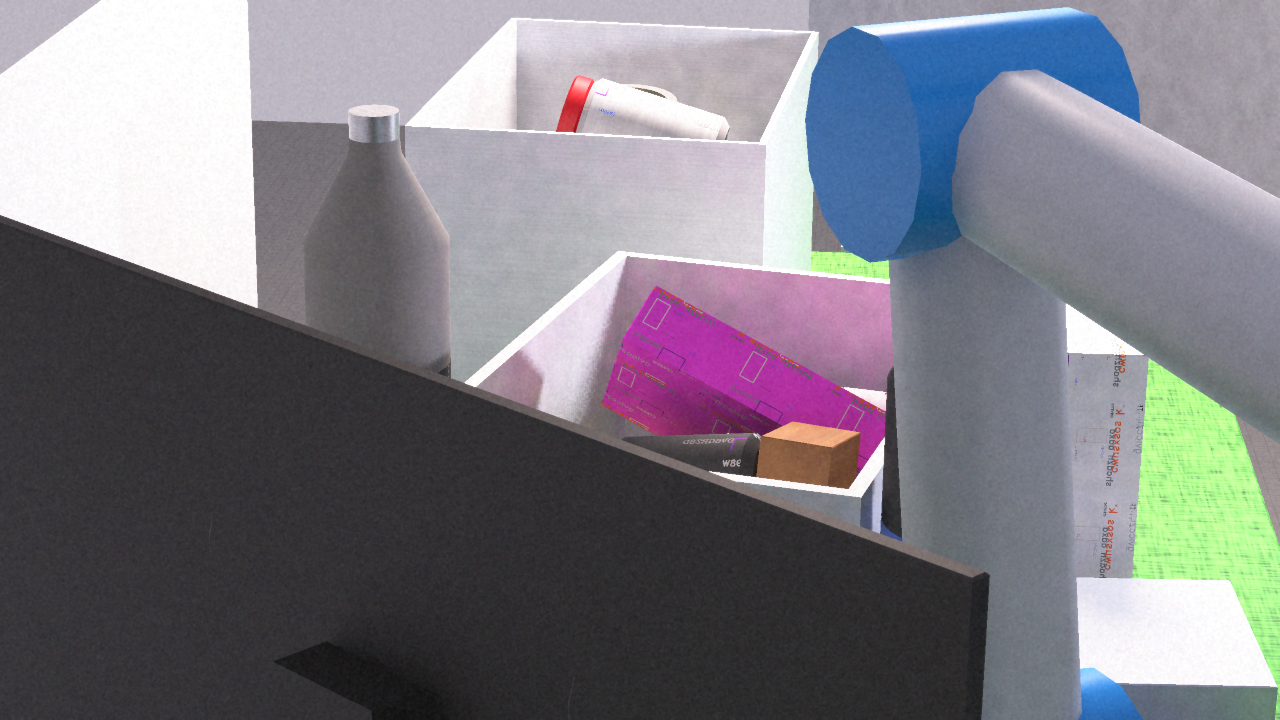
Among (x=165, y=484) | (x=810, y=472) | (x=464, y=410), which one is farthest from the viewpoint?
(x=810, y=472)

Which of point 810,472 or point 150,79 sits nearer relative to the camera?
point 810,472

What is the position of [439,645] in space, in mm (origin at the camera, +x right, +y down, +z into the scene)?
(-70, 99, 959)

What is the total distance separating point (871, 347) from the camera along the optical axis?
181.1cm

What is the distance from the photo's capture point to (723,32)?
2296 mm

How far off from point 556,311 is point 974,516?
61.7 cm

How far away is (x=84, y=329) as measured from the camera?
107.5cm

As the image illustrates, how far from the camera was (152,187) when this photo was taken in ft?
7.021

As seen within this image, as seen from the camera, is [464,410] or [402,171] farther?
[402,171]

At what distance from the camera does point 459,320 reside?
2.013 m

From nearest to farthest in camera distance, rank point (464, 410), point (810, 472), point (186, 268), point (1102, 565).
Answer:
1. point (464, 410)
2. point (810, 472)
3. point (1102, 565)
4. point (186, 268)

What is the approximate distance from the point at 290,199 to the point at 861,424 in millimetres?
4137

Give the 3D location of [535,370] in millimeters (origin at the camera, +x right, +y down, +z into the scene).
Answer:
(-64, 6, 1692)

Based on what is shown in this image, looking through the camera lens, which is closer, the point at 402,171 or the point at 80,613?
the point at 80,613

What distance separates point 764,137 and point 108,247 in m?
0.489

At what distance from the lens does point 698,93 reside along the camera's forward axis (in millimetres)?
2317

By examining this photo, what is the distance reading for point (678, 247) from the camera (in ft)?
6.458

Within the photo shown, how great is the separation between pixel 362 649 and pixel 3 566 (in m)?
0.240

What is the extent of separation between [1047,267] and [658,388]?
23.94 inches

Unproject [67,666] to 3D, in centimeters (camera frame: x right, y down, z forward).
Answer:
(-23.7, 12.7, 114.3)

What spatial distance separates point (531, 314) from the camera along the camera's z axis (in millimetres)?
2002

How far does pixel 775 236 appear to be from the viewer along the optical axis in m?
2.040

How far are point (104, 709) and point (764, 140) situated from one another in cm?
92.1
